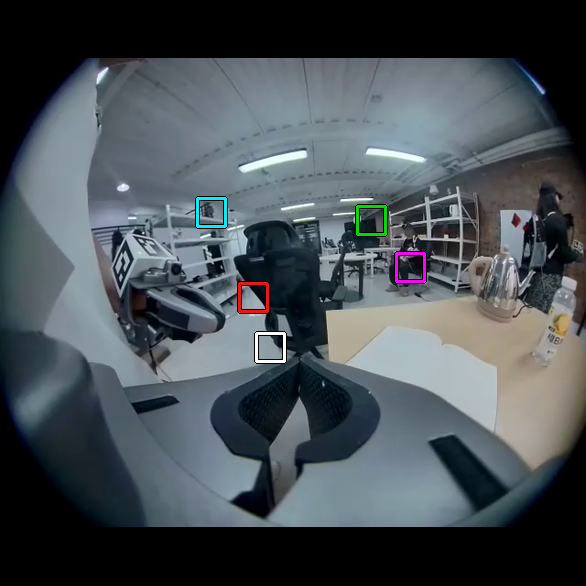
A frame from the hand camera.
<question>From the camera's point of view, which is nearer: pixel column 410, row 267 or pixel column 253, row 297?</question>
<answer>pixel column 410, row 267</answer>
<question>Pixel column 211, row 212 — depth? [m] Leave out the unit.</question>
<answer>3.2</answer>
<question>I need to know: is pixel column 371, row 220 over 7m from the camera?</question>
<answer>no</answer>
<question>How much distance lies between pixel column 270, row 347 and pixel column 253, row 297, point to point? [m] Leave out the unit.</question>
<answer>1.9</answer>
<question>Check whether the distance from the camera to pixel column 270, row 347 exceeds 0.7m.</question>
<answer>yes</answer>
